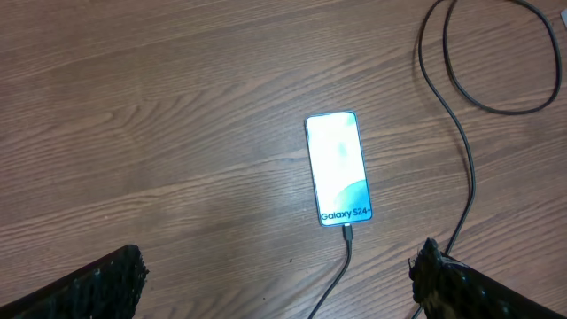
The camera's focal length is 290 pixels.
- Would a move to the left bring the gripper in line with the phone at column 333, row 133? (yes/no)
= no
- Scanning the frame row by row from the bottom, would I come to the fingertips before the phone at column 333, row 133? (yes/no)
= yes
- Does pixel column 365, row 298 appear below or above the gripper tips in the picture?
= below
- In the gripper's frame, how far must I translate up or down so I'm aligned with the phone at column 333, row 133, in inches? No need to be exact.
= down 3
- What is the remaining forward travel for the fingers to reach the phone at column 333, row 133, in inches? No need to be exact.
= 13
